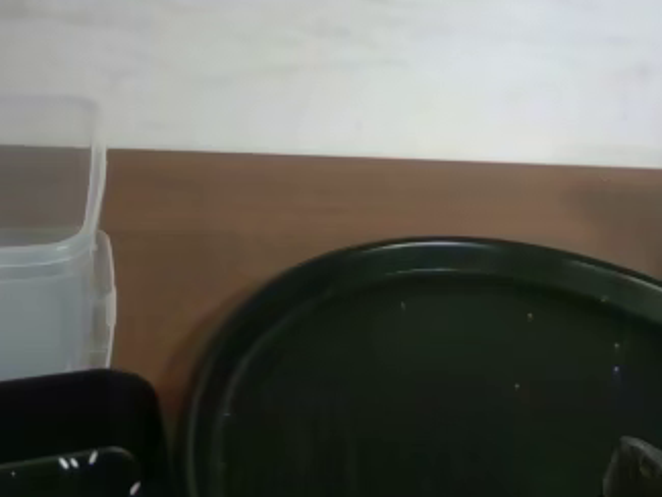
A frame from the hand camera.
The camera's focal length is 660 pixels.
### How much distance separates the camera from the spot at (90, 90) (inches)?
22.2 in

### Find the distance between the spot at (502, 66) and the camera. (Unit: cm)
61.5 cm

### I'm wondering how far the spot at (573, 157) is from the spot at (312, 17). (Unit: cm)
30.1 cm

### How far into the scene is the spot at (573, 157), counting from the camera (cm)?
67.8 cm

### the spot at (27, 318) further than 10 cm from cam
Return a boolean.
true

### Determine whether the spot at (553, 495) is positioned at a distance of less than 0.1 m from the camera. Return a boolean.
false

